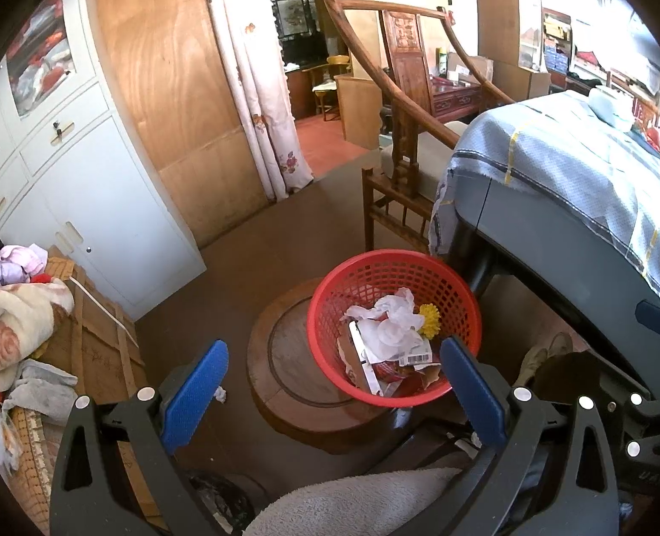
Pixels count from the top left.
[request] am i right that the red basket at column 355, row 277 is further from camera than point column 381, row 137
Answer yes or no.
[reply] no
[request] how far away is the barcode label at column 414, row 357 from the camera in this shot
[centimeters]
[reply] 31.3 cm from the camera.
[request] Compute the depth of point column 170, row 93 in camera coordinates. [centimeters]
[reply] Around 84.9 cm.
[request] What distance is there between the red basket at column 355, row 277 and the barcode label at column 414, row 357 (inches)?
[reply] Roughly 5.3 in.
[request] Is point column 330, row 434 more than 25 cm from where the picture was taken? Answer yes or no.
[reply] yes
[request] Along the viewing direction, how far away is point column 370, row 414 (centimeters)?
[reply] 38.1 cm from the camera.
